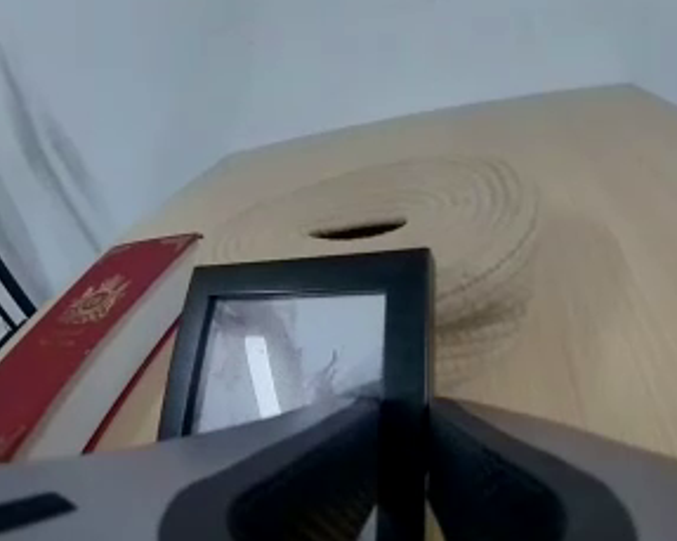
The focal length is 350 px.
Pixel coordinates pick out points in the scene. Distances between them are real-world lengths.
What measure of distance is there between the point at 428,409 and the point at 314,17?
0.809 metres

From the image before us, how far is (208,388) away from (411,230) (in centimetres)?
12.6

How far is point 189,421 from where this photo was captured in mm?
139

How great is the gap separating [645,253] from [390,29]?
0.664 meters

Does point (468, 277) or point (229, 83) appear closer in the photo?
point (468, 277)

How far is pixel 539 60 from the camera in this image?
574 mm

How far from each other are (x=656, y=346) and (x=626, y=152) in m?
0.302

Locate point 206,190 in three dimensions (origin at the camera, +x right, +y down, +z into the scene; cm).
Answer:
(-27.7, -16.1, 72.1)

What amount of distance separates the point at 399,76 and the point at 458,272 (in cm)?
69.5

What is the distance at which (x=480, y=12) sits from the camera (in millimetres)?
557

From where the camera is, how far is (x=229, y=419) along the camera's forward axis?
0.136m

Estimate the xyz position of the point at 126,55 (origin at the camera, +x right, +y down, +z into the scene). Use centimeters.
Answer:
(-61.5, -57.0, 83.8)

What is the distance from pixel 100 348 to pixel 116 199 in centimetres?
115.6

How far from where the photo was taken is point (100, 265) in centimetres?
40.9

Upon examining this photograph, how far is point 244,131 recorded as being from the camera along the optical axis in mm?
886

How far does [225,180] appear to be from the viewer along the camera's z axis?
726 mm

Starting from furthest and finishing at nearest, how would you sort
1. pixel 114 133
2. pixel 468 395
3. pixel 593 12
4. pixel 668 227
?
pixel 114 133 > pixel 593 12 > pixel 668 227 > pixel 468 395

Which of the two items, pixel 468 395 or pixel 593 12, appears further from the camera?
pixel 593 12

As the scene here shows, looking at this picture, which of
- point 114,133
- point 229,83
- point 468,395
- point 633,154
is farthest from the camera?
point 114,133

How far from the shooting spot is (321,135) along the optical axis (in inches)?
31.01

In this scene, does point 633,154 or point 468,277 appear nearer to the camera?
point 468,277

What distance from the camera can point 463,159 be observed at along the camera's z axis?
0.710ft

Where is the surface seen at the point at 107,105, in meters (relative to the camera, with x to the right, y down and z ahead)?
(-0.731, -0.480, 0.959)
